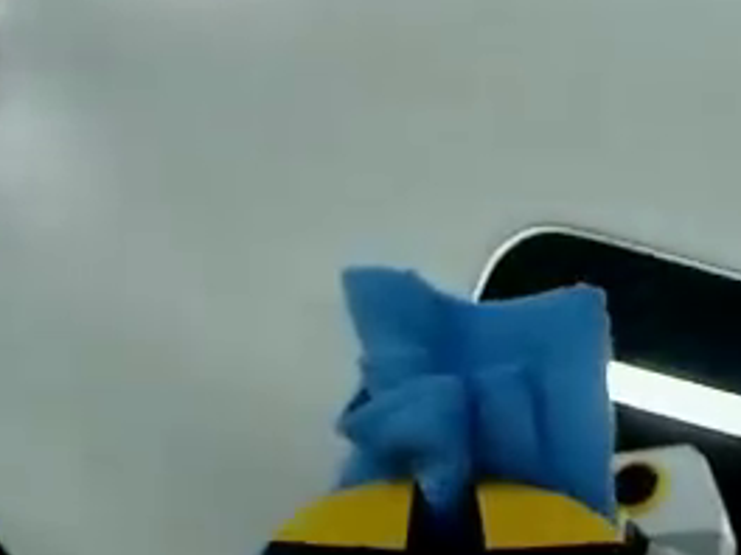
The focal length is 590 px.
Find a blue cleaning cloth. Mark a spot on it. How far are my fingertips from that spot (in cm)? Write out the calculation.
Where the fingertips would meet: pixel (462, 458), depth: about 12.8 cm
Blue cleaning cloth: pixel (475, 388), depth: about 11.0 cm
Ahead = object depth - fingertip depth = 11.0 - 12.8 = -1.8 cm
Right of the fingertips: about 0.1 cm
Down from the fingertips: about -2.3 cm
Straight-line distance = sqrt(ahead^2 + right^2 + down^2) = sqrt((-1.8)^2 + 0.1^2 + (-2.3)^2) = 2.9 cm
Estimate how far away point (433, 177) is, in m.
0.176
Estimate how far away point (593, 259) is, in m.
0.144
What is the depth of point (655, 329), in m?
0.131
